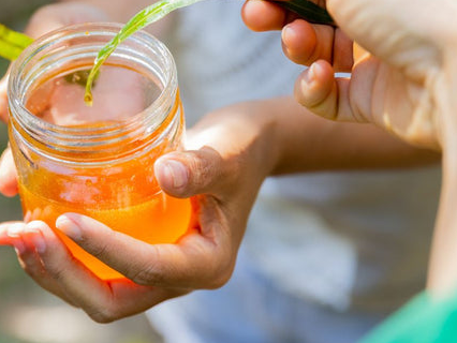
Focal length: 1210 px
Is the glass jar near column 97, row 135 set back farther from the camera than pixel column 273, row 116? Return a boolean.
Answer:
False
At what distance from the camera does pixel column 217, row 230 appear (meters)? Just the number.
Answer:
0.470
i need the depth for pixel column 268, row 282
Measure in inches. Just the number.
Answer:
24.4
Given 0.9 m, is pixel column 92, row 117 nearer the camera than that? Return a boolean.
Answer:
True
